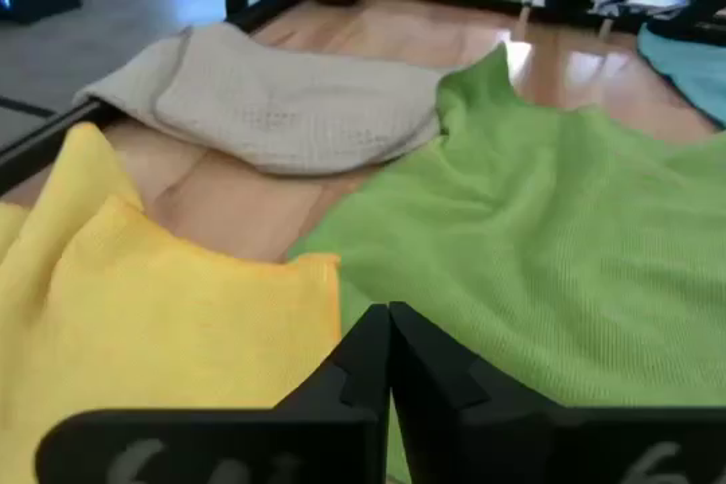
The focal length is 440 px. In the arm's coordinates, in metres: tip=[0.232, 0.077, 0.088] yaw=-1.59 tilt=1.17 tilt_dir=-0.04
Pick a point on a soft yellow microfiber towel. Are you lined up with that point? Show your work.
Soft yellow microfiber towel: at (92, 315)
Spot straight below the gripper: (357, 475)
Offset right in the image ≈ -0.139 m
Offset up in the image ≈ 0.074 m
Image right, in the arm's axes = (cos(yaw), sin(yaw)) = (cos(-1.59), sin(-1.59)) = (-0.019, -1.000)
Image up, in the arm's axes = (-sin(yaw), cos(yaw)) = (1.000, -0.019)
Move = offset right × image right + offset up × image up = -0.139 × (-0.019, -1.000) + 0.074 × (1.000, -0.019) = (0.077, 0.138) m
New position = tip + move = (0.232, 0.077) + (0.077, 0.138) = (0.309, 0.215) m
Length of the move = √(0.077² + 0.138²) = 0.158 m
Lined up (within 0.02 m)? 0.158 ≥ 0.02, so no
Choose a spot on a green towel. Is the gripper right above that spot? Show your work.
Green towel: at (558, 230)
Spot straight below the gripper: (357, 475)
Offset right in the image ≈ 0.138 m
Offset up in the image ≈ 0.157 m
Image right, in the arm's axes = (cos(yaw), sin(yaw)) = (cos(-1.59), sin(-1.59)) = (-0.019, -1.000)
Image up, in the arm's axes = (-sin(yaw), cos(yaw)) = (1.000, -0.019)
Move = offset right × image right + offset up × image up = 0.138 × (-0.019, -1.000) + 0.157 × (1.000, -0.019) = (0.154, -0.141) m
New position = tip + move = (0.232, 0.077) + (0.154, -0.141) = (0.386, -0.064) m
Length of the move = √(0.154² + (-0.141)²) = 0.209 m
Lined up (within 0.02 m)? 0.209 ≥ 0.02, so no
